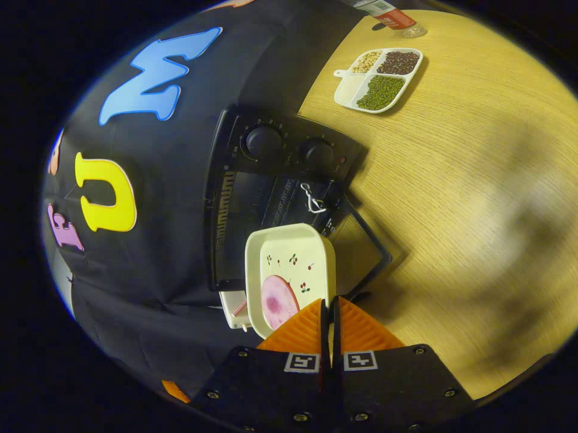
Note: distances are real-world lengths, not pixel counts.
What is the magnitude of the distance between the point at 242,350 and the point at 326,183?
22.6cm

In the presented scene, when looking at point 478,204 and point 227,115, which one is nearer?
point 478,204

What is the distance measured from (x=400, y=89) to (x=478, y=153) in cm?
13.6

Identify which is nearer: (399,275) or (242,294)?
(399,275)

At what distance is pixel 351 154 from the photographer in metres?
0.220

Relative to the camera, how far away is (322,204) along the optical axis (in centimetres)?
23.0

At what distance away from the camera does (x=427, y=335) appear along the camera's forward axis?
12.6cm

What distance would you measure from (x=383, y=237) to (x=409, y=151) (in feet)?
0.381

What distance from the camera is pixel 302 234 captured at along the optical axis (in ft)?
0.597

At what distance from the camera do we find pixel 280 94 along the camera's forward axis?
0.386 metres

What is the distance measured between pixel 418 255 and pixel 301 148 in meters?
0.179

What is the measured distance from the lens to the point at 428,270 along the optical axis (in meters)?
0.144

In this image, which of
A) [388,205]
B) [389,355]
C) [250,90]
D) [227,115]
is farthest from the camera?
[250,90]

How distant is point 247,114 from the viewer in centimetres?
15.8

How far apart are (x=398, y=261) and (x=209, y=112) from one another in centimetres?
50.9

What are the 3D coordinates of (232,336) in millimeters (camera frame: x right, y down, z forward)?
(-368, 764, 877)

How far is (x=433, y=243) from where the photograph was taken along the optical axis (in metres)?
0.144

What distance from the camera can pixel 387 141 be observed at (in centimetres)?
19.7

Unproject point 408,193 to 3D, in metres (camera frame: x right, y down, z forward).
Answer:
(0.123, -0.029, 0.172)

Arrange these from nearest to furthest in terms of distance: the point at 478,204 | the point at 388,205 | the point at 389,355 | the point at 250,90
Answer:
the point at 389,355 → the point at 478,204 → the point at 388,205 → the point at 250,90

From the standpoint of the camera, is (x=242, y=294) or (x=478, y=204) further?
(x=242, y=294)

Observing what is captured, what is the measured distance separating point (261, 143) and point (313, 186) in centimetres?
9.8

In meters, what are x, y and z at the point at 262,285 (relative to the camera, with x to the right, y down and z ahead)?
(-0.036, 0.099, 0.230)
